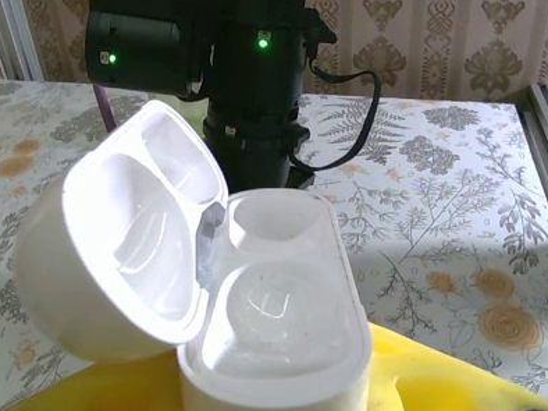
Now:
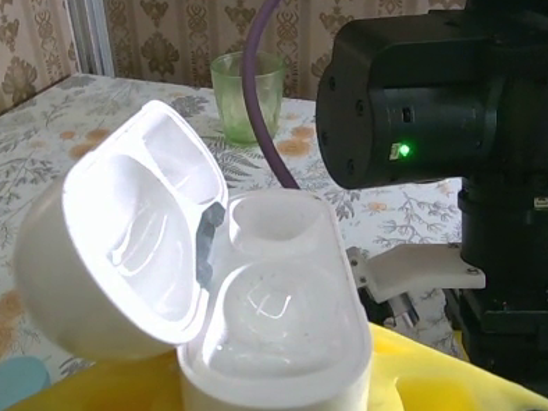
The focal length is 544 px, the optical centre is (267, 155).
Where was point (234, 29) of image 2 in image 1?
hidden
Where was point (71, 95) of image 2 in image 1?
out of view
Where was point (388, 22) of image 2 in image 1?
moved
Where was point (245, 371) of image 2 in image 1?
on the gripper
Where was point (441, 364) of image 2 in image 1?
on the gripper
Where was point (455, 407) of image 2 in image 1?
on the gripper
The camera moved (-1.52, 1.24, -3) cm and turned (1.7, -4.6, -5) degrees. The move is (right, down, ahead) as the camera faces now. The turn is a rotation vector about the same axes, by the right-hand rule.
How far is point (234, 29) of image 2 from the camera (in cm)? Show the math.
Same point in image 1: hidden, so can't triangulate
Estimated depth ≈ 79.3 cm
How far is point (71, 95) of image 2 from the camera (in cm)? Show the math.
Same point in image 1: out of view, so can't triangulate
Estimated depth ≈ 78.1 cm
